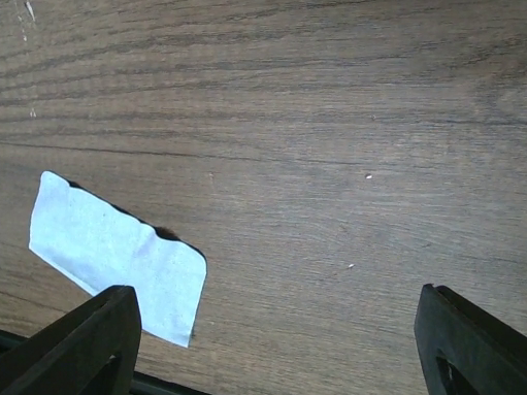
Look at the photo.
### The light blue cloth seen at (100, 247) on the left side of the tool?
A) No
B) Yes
B

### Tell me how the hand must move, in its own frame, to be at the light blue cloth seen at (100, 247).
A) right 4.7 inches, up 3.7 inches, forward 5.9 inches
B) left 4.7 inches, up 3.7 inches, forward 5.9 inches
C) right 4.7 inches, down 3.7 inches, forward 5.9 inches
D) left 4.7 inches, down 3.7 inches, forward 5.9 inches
D

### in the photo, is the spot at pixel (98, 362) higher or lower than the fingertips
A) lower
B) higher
A

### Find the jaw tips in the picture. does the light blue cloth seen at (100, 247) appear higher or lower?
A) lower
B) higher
B

